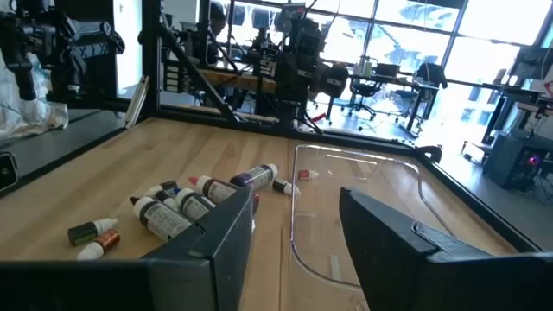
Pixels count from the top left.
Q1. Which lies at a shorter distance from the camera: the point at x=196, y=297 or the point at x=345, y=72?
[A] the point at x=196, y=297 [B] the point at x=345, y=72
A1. [A] the point at x=196, y=297

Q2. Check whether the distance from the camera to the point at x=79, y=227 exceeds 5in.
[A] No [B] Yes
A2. [B] Yes

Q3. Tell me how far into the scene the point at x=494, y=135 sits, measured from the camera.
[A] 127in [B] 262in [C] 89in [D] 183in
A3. [A] 127in

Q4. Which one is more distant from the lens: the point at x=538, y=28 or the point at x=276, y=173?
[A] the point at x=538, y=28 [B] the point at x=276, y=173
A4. [A] the point at x=538, y=28

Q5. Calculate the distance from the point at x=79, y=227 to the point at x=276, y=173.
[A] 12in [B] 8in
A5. [A] 12in

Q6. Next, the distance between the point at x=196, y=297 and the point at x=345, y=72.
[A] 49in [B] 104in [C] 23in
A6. [C] 23in

